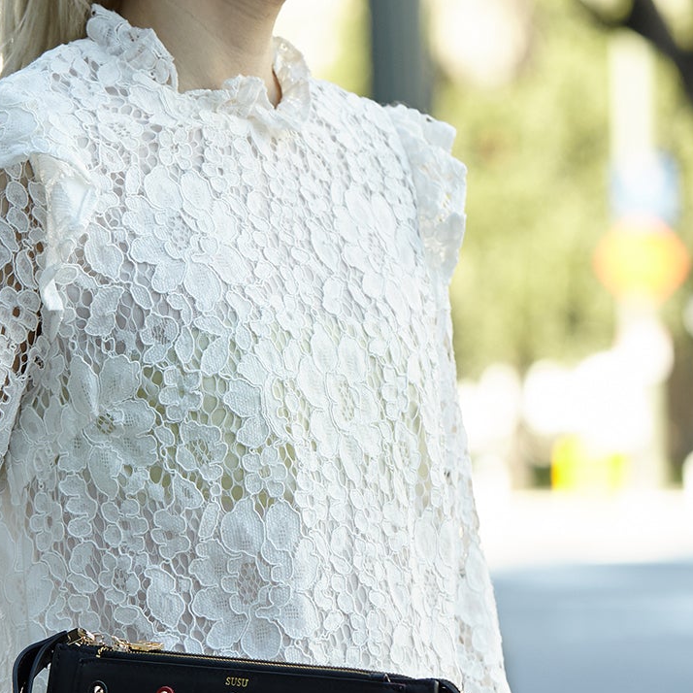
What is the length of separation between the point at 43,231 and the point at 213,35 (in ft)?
1.02

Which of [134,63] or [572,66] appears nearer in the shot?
[134,63]

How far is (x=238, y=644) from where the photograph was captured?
1.84 m

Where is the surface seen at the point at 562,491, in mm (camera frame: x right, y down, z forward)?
(3361, 2258, 36535)

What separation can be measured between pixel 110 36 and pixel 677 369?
39.7 meters

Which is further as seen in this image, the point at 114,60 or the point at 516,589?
the point at 516,589

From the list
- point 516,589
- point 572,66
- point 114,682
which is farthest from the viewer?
point 572,66

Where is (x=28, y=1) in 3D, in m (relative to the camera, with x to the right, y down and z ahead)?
(-0.28, -0.31, 2.09)

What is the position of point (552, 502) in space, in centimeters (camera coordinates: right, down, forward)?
(303, 229, 3444)

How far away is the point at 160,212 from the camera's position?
1.89m

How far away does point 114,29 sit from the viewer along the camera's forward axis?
79.0 inches

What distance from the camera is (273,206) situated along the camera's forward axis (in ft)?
6.49

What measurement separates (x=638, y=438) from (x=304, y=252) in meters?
31.8

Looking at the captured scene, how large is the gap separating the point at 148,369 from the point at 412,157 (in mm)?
496

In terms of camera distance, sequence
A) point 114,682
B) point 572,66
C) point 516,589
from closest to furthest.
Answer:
point 114,682, point 516,589, point 572,66

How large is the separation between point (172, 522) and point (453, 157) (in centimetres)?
58

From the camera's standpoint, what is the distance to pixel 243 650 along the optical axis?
6.04ft

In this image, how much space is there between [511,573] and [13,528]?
2071 centimetres

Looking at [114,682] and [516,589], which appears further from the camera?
[516,589]

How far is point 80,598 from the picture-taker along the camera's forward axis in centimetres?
185

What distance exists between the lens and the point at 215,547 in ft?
6.00

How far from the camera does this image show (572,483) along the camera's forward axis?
36221 mm

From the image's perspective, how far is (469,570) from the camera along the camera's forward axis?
214cm
